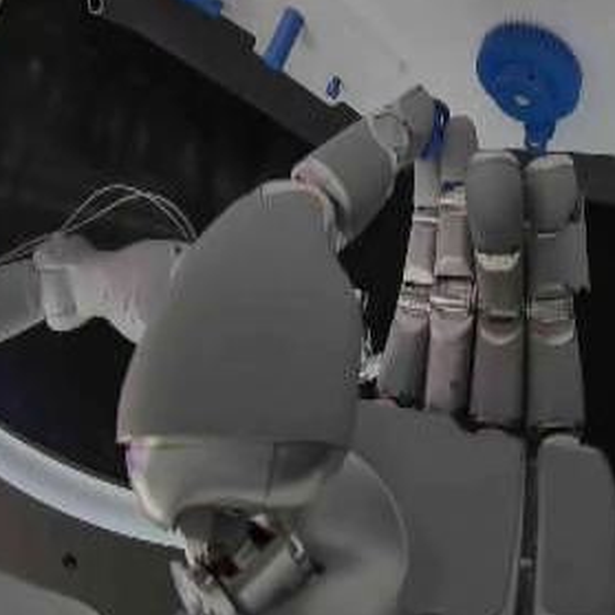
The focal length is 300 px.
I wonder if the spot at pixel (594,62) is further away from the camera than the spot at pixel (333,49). no
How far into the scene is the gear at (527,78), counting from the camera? ~9.8 centimetres
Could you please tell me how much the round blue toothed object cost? I'm sorry, but the price of the round blue toothed object can't be told from the photo.
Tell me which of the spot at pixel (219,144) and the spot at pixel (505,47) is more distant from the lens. the spot at pixel (219,144)
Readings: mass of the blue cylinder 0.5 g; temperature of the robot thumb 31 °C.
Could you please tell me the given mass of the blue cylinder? The given mass of the blue cylinder is 0.5 g.
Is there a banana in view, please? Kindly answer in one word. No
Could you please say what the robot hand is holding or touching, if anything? The robot hand appears to be pinching a small blue object between its thumb and a fingertip.
